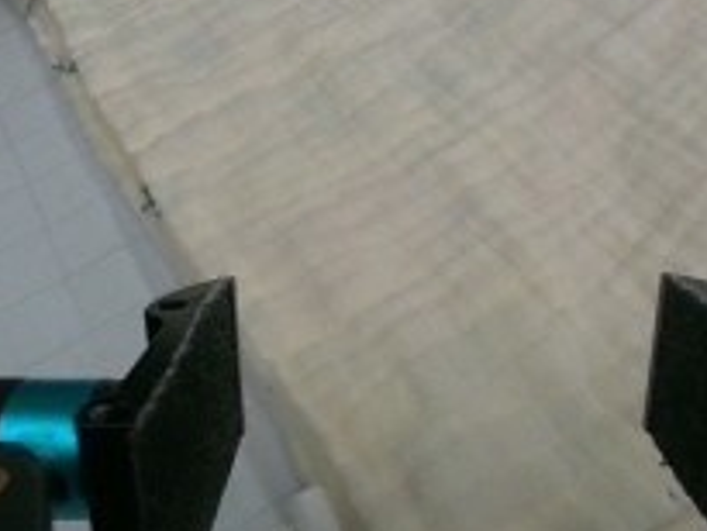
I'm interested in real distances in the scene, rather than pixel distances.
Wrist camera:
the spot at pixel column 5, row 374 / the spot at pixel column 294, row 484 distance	7.2 centimetres
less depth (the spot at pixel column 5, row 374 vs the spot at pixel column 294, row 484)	The spot at pixel column 294, row 484
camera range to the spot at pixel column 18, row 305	17.6 centimetres
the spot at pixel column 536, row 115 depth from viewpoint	18.6 centimetres
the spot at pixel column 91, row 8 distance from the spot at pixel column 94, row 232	10.1 centimetres
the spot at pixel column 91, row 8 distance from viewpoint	25.0 centimetres
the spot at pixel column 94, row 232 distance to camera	18.7 centimetres
